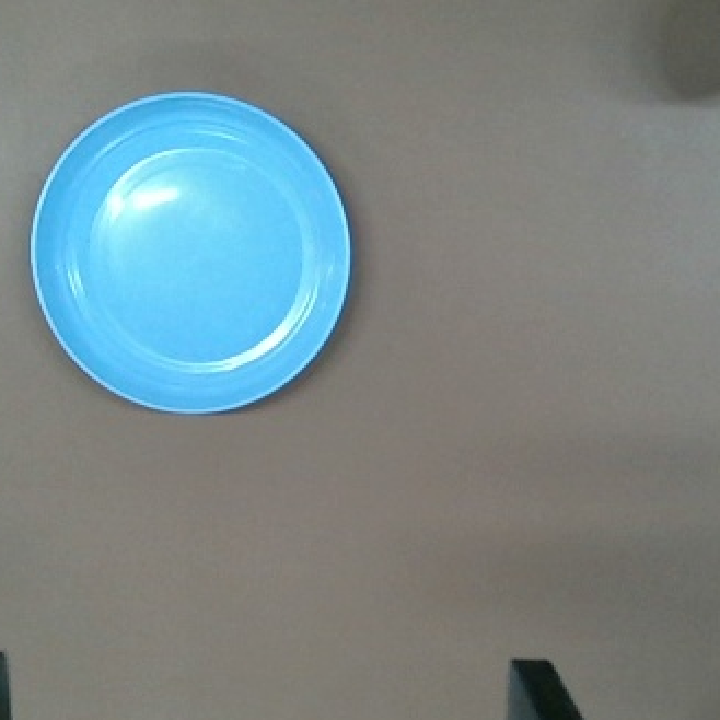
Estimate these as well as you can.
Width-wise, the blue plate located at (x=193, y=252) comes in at 0.199m.
